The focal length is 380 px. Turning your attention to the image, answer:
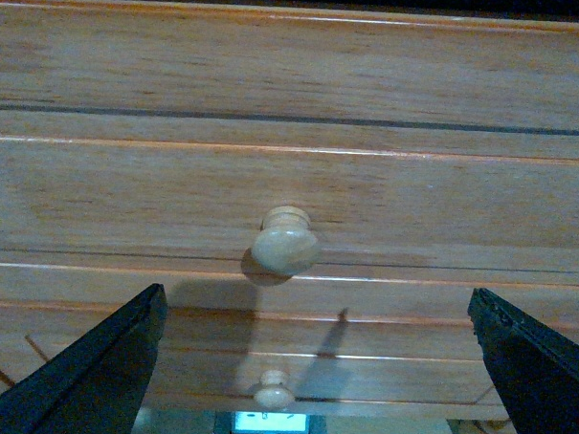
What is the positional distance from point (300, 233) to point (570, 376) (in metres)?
0.078

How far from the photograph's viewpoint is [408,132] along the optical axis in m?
0.118

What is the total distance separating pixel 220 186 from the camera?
0.429 feet

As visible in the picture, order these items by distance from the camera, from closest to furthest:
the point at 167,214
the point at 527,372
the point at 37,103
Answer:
the point at 527,372 → the point at 37,103 → the point at 167,214

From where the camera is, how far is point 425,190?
0.132 m

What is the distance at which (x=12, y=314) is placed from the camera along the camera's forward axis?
188 mm

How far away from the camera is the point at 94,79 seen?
0.346 feet

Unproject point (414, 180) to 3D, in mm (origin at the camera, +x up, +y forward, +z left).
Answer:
(12, 129, -42)

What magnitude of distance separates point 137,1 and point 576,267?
0.190 metres

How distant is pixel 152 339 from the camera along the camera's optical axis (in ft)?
0.298

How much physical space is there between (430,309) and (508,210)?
6.6 centimetres

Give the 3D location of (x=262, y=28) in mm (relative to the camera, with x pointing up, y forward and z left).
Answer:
(48, 97, 7)

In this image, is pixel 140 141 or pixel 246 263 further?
pixel 246 263

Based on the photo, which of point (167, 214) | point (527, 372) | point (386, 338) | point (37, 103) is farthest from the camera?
point (386, 338)

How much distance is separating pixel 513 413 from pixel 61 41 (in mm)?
143

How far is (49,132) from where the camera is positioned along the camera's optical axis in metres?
0.117

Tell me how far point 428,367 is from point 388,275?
9.7 cm

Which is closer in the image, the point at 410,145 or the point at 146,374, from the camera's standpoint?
the point at 146,374

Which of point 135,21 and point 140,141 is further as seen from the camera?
point 140,141

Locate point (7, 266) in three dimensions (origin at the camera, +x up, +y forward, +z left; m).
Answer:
(-0.022, 0.163, 0.123)

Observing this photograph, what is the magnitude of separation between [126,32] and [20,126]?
0.049m

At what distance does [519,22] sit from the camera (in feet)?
0.318

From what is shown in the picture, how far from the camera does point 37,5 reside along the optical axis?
9.3 centimetres
